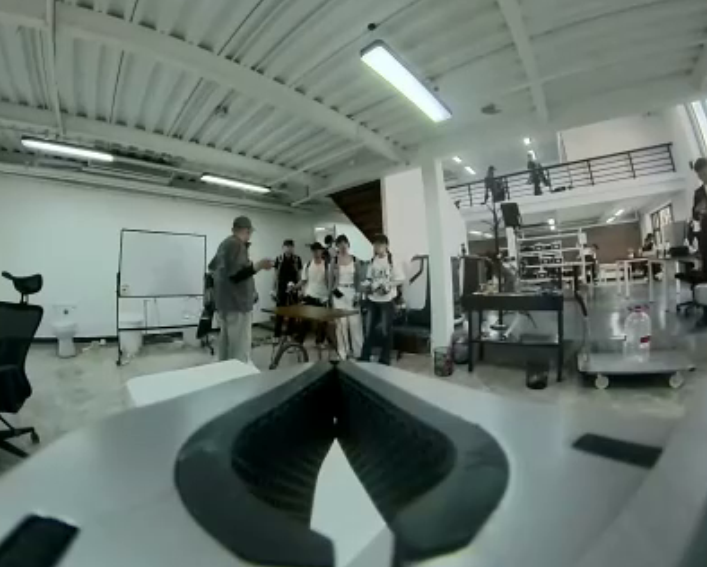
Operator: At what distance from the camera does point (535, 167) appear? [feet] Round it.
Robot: 22 ft
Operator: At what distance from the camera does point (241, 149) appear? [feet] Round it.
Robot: 11 ft
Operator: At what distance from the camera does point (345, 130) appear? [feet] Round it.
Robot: 9 ft
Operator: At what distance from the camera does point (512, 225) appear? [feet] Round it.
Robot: 12 ft
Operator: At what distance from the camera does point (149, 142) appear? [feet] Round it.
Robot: 8 ft
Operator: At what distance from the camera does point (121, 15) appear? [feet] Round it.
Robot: 3 ft
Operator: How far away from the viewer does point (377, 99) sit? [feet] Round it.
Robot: 8 ft
